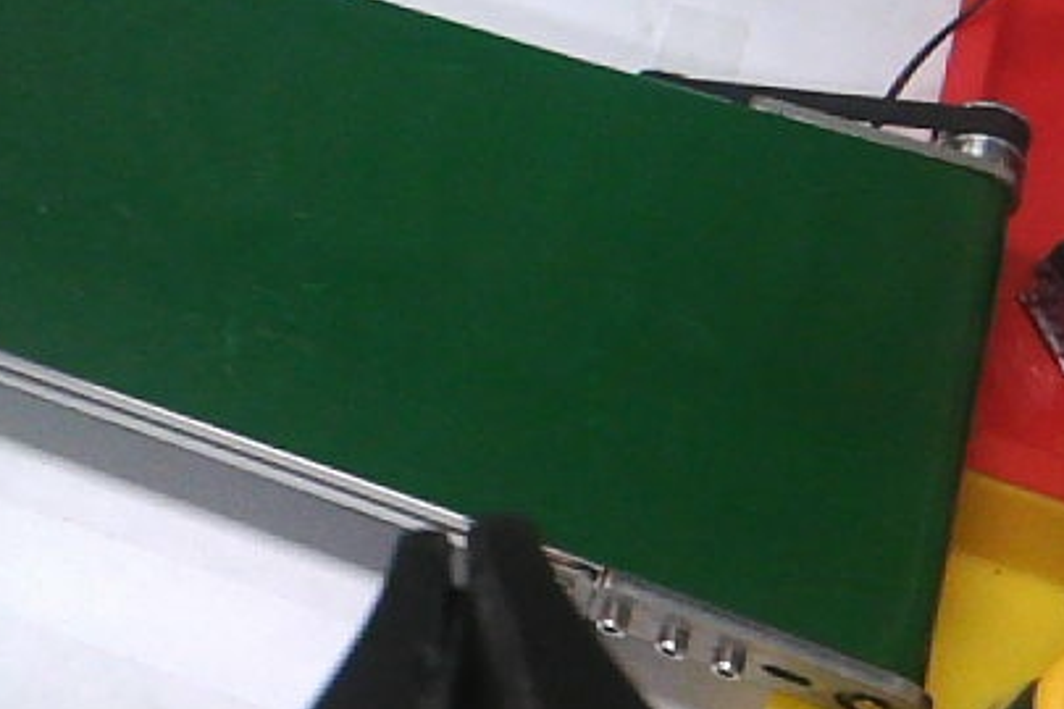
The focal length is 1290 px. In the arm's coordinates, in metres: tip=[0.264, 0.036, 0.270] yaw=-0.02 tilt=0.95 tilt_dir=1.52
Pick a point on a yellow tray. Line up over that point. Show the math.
Yellow tray: pixel (1015, 581)
Where the gripper would land: below the image
Offset right in the image ≈ 0.165 m
Offset up in the image ≈ 0.097 m
Image right, in the arm's axes = (cos(yaw), sin(yaw)) = (cos(-0.02), sin(-0.02)) = (1.000, -0.020)
Image up, in the arm's axes = (-sin(yaw), cos(yaw)) = (0.020, 1.000)
Move = offset right * image right + offset up * image up = 0.165 * (1.000, -0.020) + 0.097 * (0.020, 1.000) = (0.167, 0.094) m
Target = tip + move = (0.264, 0.036) + (0.167, 0.094) = (0.431, 0.130) m
Length of the move = sqrt(0.167^2 + 0.094^2) = 0.192 m
Already lined up (within 0.02 m)? 0.192 >= 0.02, so no
